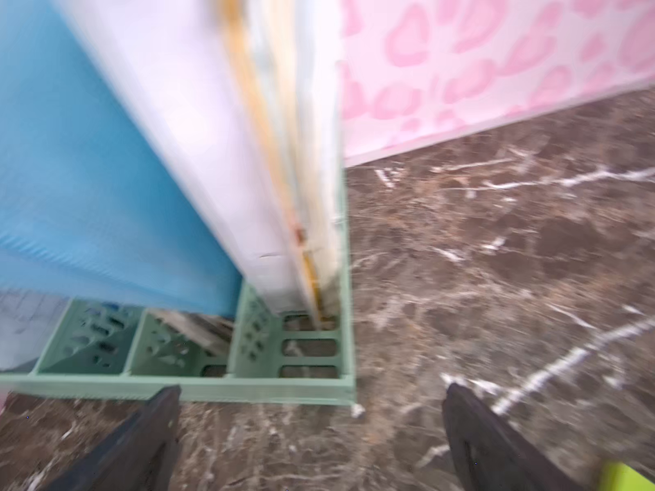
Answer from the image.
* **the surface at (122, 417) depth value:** 10.2 in.
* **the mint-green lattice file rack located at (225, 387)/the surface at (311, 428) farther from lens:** The surface at (311, 428).
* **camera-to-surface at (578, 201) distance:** 13.2 in.
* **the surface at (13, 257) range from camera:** 3.7 in.
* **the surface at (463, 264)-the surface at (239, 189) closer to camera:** The surface at (239, 189).
